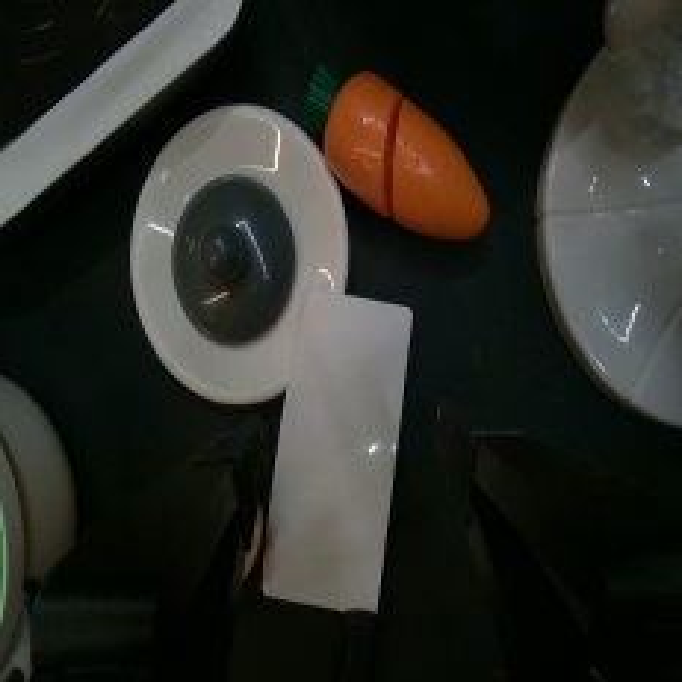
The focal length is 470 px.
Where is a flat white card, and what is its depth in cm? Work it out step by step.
Location: (341, 459)
Opposite edges: (279, 444), (393, 458)
Size in the image = √((393 − 279)² + (458 − 444)²) = 115 px
Actual size ≈ 5.2 cm
Depth = focal length × actual size ÷ size in the image = 470 × 5.2 ÷ 115 = 21.3 cm
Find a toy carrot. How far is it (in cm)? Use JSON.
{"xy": [408, 155], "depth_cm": 18.6}
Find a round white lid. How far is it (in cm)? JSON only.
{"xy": [237, 255], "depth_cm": 20.3}
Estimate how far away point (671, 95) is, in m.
0.17
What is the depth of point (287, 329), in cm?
21.5
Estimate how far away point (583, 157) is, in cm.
19.7
